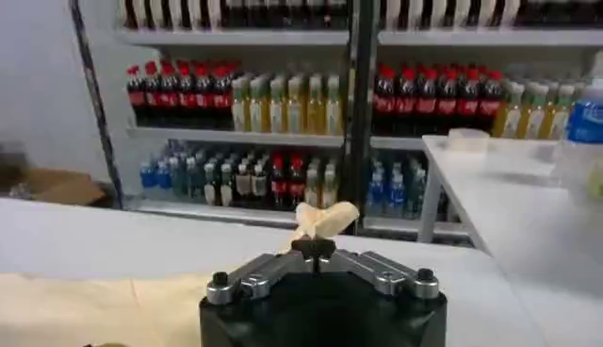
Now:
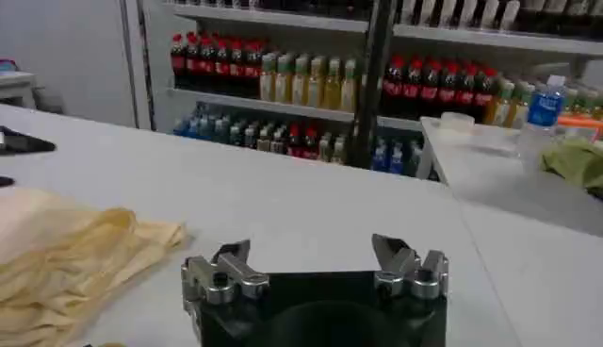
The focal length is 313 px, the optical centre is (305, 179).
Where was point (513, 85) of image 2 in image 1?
[522, 87]
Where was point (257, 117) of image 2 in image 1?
[235, 149]
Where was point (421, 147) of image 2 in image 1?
[424, 168]
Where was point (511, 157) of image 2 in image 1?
[550, 186]
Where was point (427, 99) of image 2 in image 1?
[425, 113]
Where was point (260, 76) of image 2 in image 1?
[232, 105]
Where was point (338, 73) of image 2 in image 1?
[320, 92]
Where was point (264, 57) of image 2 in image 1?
[234, 83]
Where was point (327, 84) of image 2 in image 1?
[309, 106]
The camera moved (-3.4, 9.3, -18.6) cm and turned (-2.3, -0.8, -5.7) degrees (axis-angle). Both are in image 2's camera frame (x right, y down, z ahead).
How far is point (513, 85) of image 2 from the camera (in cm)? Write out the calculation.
Same point in image 1: (522, 87)
Lens distortion: small
Corrected for the turn = (522, 87) rotated by (2.3, 0.8, 5.7) degrees = (540, 95)
Disparity in x = 540 - 513 = 27 px
Pixels from centre = 540 - 305 = 235 px
Depth = (focal length × move right - pixels from centre × move ahead) / disparity = (313 × (-3.4) - 235 × (-18.6)) / 27 = (-1064.2 - (-4371)) / 27 = 3306.8 / 27 = 122.5 cm
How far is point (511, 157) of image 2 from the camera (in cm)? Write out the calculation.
Same point in image 1: (550, 186)
Lens distortion: small
Corrected for the turn = (550, 186) rotated by (2.3, 0.8, 5.7) degrees = (555, 198)
Disparity in x = 555 - 511 = 44 px
Pixels from centre = 555 - 305 = 250 px
Depth = (focal length × move right - pixels from centre × move ahead) / disparity = (313 × (-3.4) - 250 × (-18.6)) / 44 = (-1064.2 - (-4650)) / 44 = 3585.8 / 44 = 81.5 cm
